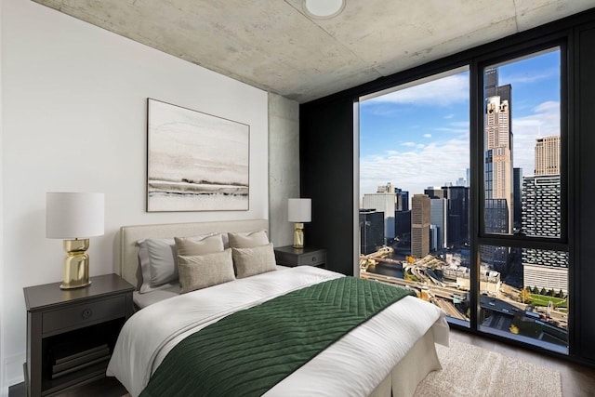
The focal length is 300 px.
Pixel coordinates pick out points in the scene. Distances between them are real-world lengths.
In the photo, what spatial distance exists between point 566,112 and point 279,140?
2.97 m

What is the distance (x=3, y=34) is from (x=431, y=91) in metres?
3.77

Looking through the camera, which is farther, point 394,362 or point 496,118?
point 496,118

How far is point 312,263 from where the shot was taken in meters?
3.78

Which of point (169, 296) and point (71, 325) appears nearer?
point (71, 325)

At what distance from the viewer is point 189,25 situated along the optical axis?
2.47 meters

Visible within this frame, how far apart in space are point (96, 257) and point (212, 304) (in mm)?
1286

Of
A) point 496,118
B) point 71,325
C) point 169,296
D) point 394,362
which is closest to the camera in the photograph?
point 394,362

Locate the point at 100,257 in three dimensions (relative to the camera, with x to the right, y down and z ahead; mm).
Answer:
(-1649, 491, 2496)

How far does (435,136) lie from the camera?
3314mm

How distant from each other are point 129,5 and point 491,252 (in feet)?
12.1

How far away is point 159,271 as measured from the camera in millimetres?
2473

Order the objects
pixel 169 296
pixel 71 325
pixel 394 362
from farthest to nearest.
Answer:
pixel 169 296 → pixel 71 325 → pixel 394 362

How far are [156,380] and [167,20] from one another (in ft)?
8.33

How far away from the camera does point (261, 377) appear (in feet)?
3.91

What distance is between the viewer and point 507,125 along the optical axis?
2768 mm

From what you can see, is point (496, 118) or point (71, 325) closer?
point (71, 325)

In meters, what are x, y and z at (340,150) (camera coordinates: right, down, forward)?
(0.58, -0.65, 4.02)

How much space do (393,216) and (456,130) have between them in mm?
1164

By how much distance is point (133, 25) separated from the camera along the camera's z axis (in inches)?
97.3

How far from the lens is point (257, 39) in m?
2.69

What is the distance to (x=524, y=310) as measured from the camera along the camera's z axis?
2680mm

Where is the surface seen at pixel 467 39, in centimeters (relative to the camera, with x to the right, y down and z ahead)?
(154, -144, 270)
